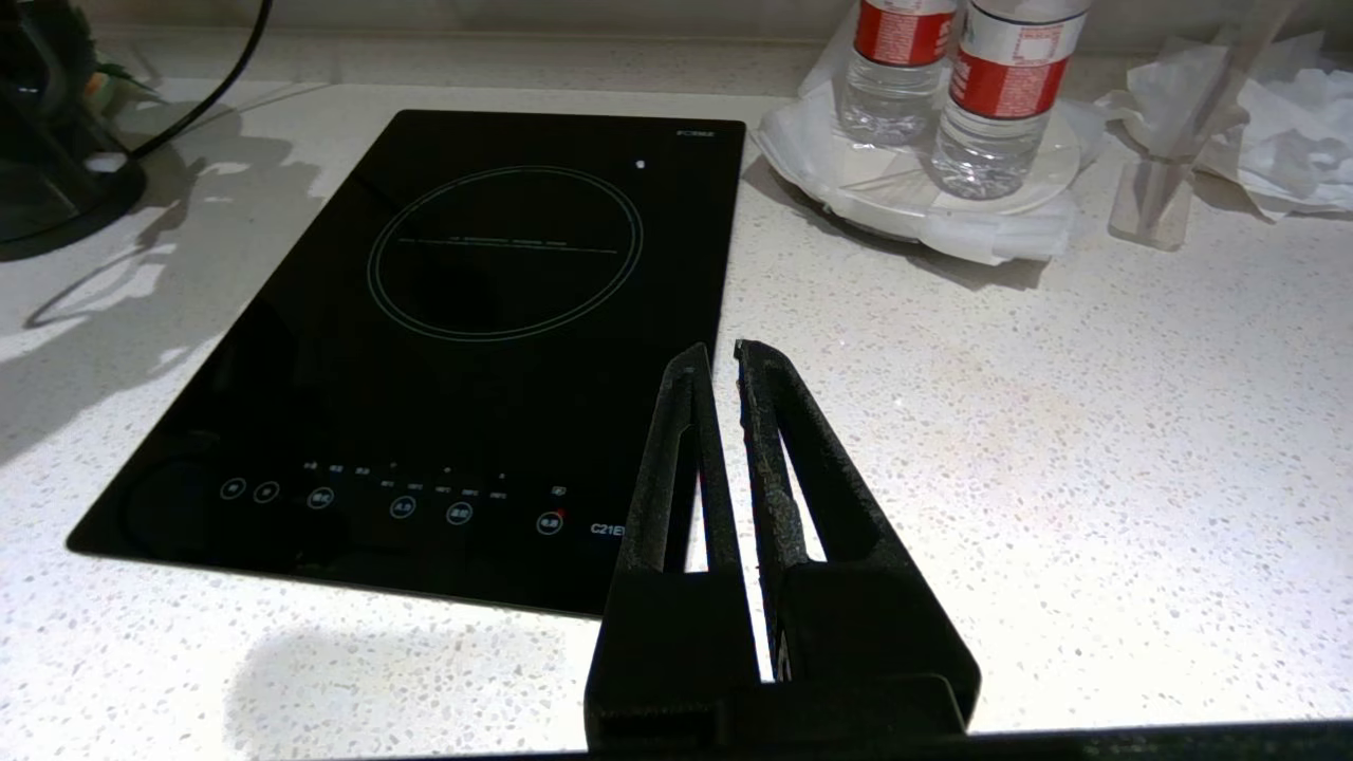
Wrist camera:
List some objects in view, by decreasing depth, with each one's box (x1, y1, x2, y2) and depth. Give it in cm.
clear plastic spatula: [1109, 0, 1301, 252], 47.1 cm
crumpled white tissue: [1097, 33, 1353, 221], 45.7 cm
clear plastic water bottle: [838, 0, 958, 146], 45.2 cm
black induction cooktop: [68, 111, 744, 614], 39.4 cm
clear plastic water bottle: [932, 0, 1093, 200], 37.5 cm

